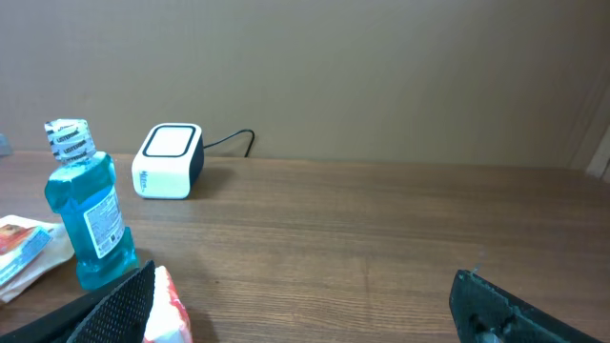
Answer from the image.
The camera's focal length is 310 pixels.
Question: A crop window starts centred on the image; to bring it closer to the bottle at [79, 190], should it slide left or right?
Answer: left

Question: Which of the bottle at [79, 190] or the white barcode scanner at [168, 161] could a straight wire from the camera reach using the shorter length?
Answer: the bottle

Question: Would the bottle at [79, 190] be in the half of this photo touching the neighbouring image if the neighbour went on the right?
Answer: no

